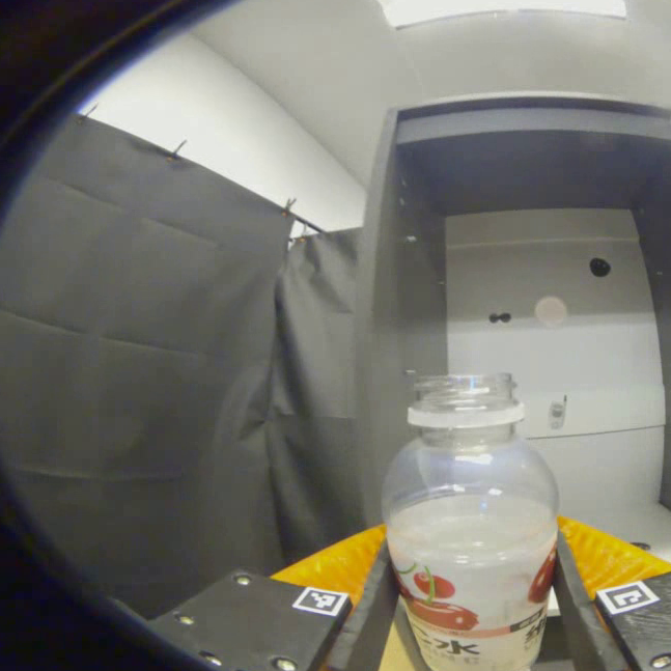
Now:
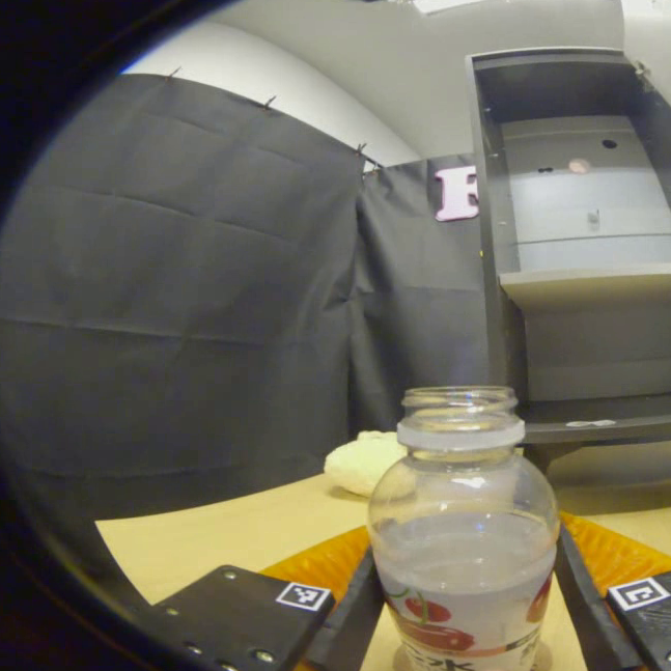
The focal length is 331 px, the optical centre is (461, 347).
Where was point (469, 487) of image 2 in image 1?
moved
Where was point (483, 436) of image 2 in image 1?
moved
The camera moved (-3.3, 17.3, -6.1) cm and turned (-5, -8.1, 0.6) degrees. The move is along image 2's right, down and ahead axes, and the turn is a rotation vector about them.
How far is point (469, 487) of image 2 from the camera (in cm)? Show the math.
Same point in image 1: it moved, so can't triangulate
Depth ≈ 8.9 cm
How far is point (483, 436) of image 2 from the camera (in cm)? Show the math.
Same point in image 1: it moved, so can't triangulate
Depth ≈ 9.4 cm
